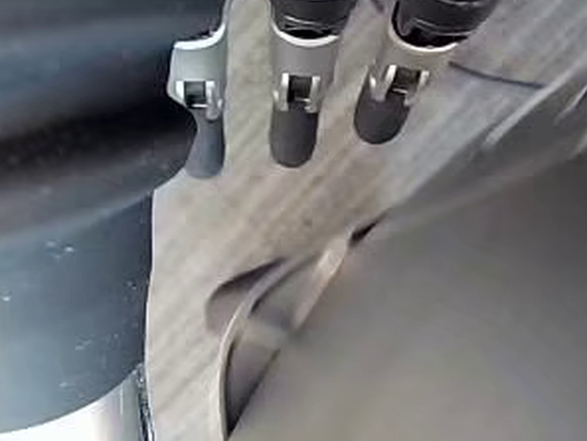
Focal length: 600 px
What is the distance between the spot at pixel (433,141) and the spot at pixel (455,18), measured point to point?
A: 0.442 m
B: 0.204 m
A

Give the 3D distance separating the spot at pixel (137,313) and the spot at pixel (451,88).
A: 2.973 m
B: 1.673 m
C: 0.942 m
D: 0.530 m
D

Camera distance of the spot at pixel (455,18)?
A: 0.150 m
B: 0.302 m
A

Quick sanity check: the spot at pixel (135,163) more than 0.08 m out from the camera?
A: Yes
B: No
B

